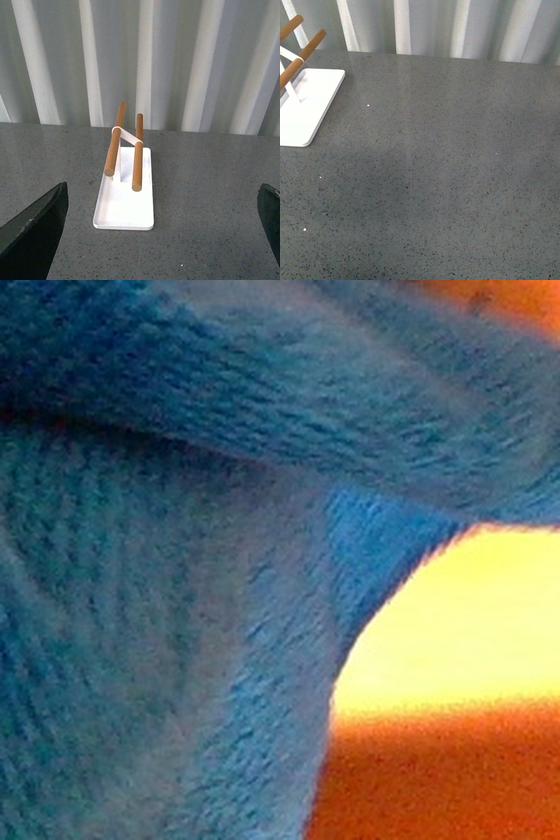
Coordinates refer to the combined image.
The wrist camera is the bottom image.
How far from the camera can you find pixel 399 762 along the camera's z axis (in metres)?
0.231

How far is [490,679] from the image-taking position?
22.9cm

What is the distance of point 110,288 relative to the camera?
0.260 ft

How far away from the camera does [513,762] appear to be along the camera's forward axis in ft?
0.755

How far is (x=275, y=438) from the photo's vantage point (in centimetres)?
9.0

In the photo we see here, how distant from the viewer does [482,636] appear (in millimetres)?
227

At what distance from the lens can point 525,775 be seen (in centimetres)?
23.0
